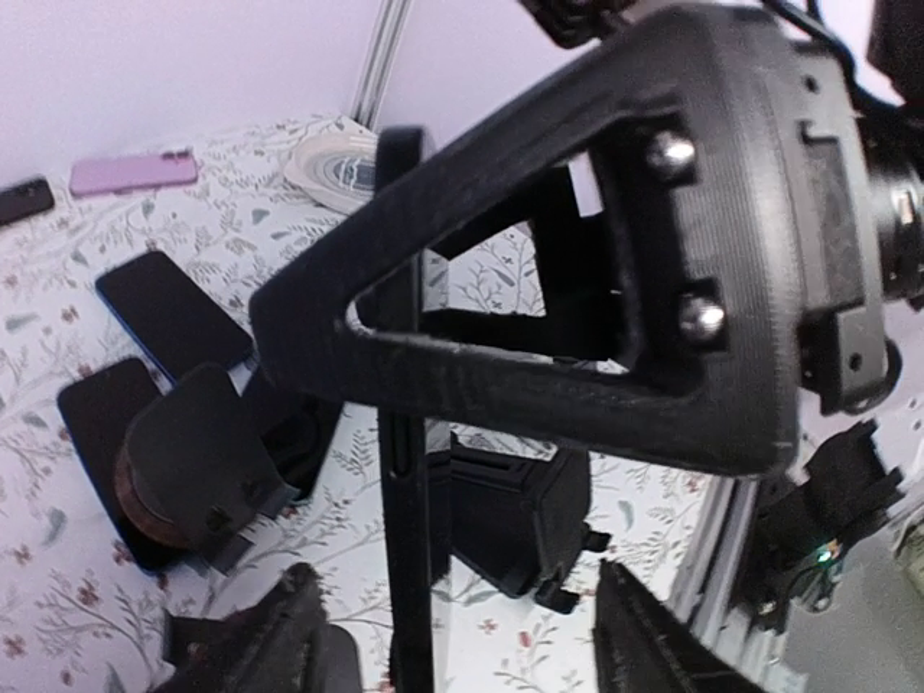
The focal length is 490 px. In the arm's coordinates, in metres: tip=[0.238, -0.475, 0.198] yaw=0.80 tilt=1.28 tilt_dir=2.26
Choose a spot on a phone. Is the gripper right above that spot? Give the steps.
Phone: pixel (181, 328)
Going straight down, the gripper lands at: (344, 674)
Offset right in the picture ~ -0.154 m
Offset up in the picture ~ 0.212 m
Picture right, in the arm's axes = (cos(yaw), sin(yaw)) = (cos(0.80), sin(0.80)) = (0.697, 0.717)
Picture up, in the arm's axes = (-sin(yaw), cos(yaw)) = (-0.717, 0.697)
Move = offset right * picture right + offset up * picture up = -0.154 * (0.697, 0.717) + 0.212 * (-0.717, 0.697) = (-0.259, 0.037) m
Goal = tip + move = (0.238, -0.475) + (-0.259, 0.037) = (-0.021, -0.438) m
Distance to move = sqrt((-0.259)**2 + 0.037**2) = 0.262 m
Lined up (within 0.02 m)? 0.262 >= 0.02, so no
